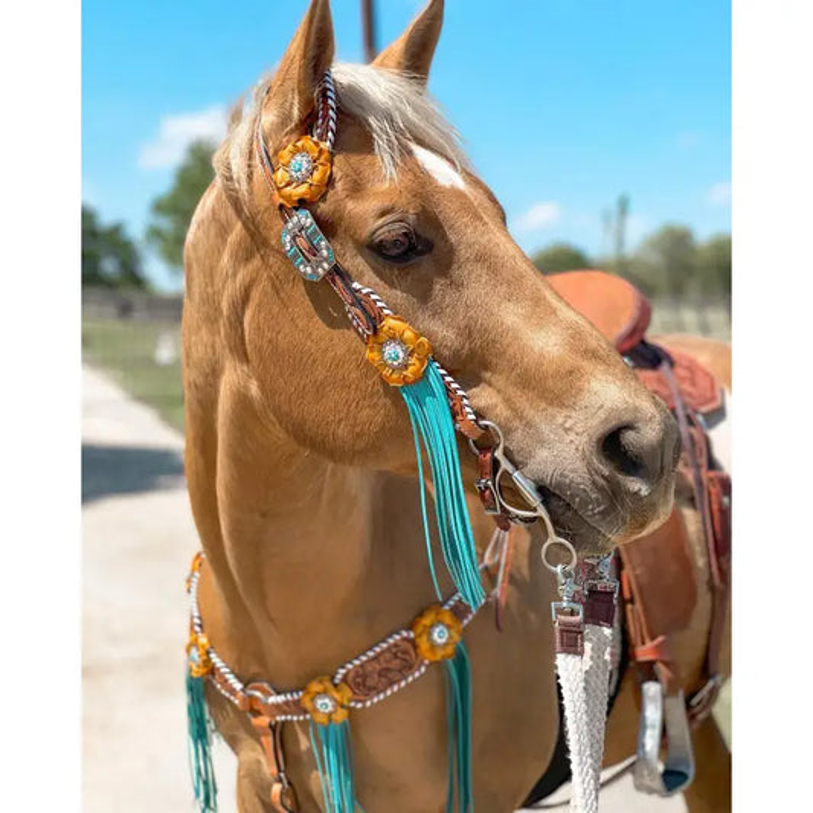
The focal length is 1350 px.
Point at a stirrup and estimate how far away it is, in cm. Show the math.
Position in the image: (652, 737)
Edge pixels: (658, 681), (665, 795)
Size in the image = √((665 - 658)² + (795 - 681)²) = 114 px
True size ≈ 16.1 cm
Distance from the camera = focal length · true size / size in the image = 1350 · 16.1 / 114 = 190.7 cm
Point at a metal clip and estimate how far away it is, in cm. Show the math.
Position in the image: (307, 246)
Edge pixels: (293, 211), (321, 278)
Size in the image = √((321 - 293)² + (278 - 211)²) = 73 px
True size ≈ 7.6 cm
Distance from the camera = focal length · true size / size in the image = 1350 · 7.6 / 73 = 140.5 cm
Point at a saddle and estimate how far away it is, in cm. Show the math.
Position in the image: (667, 545)
Edge pixels: (630, 284), (685, 783)
Size in the image = √((685 - 630)² + (783 - 284)²) = 502 px
True size ≈ 73.0 cm
Distance from the camera = focal length · true size / size in the image = 1350 · 73.0 / 502 = 196.3 cm
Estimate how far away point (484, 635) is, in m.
1.648
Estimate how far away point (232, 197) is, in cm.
147.1
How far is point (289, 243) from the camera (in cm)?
141.3
